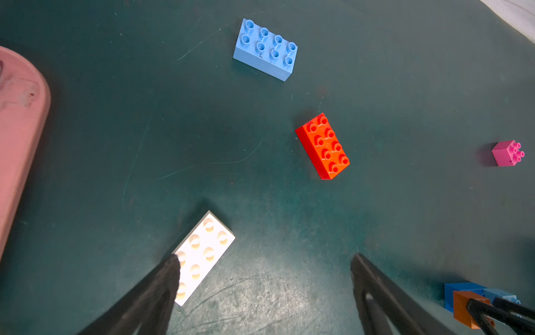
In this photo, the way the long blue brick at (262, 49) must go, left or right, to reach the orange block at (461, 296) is right.
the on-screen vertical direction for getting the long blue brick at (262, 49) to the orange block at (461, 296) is down
